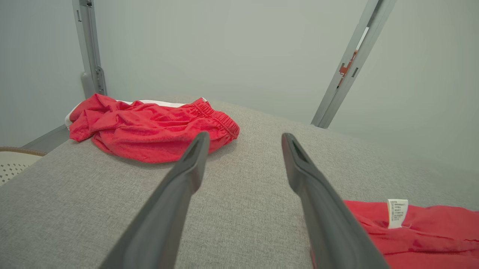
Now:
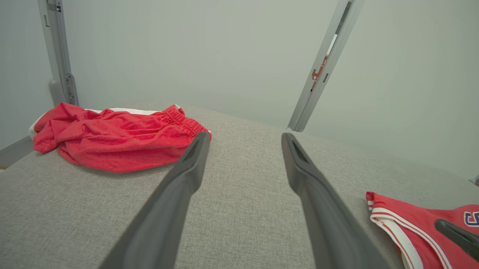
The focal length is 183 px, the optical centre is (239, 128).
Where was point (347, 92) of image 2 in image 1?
[378, 88]
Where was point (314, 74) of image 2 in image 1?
[342, 68]
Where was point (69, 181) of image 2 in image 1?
[104, 170]
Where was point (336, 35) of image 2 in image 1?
[367, 28]
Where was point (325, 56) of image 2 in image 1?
[354, 51]
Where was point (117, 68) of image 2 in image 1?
[143, 62]
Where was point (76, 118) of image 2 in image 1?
[109, 109]
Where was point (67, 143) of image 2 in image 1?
[101, 133]
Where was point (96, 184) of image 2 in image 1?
[129, 173]
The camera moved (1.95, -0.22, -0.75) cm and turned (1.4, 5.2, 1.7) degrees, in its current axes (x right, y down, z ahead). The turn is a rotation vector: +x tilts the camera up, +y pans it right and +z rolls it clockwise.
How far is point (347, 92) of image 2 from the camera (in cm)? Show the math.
Same point in image 1: (378, 88)
Lens distortion: small
Corrected for the turn = (378, 88) rotated by (-1.4, -5.2, -1.7) degrees = (352, 91)
Parallax in x = 352 - 347 = 5 px, too small to triangulate
Depth ≈ 71.0 cm
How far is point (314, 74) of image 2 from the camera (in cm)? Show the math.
Same point in image 1: (342, 68)
Lens distortion: small
Corrected for the turn = (342, 68) rotated by (-1.4, -5.2, -1.7) degrees = (319, 73)
Parallax in x = 319 - 314 = 5 px, too small to triangulate
Depth ≈ 69.2 cm
